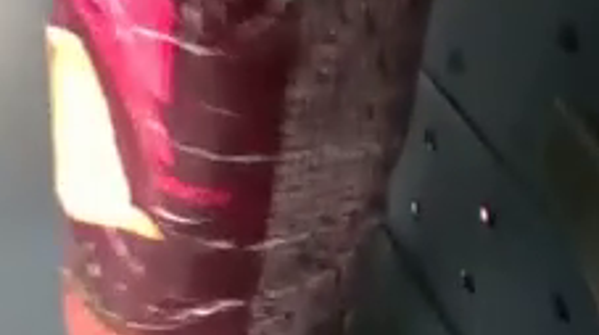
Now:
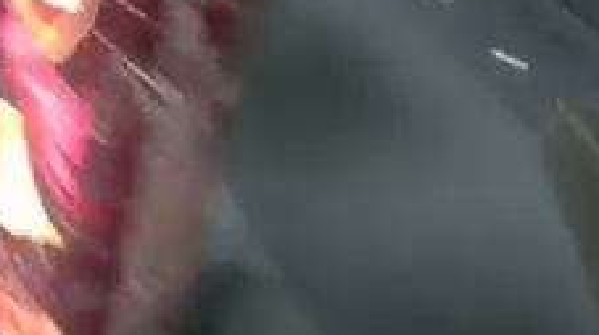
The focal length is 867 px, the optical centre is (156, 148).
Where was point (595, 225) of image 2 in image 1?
on the gripper
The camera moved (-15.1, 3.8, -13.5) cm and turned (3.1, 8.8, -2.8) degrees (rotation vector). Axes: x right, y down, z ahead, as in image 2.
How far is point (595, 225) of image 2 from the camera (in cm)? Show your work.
In image 1: it moves with the camera, so can't triangulate
Depth ≈ 10.7 cm
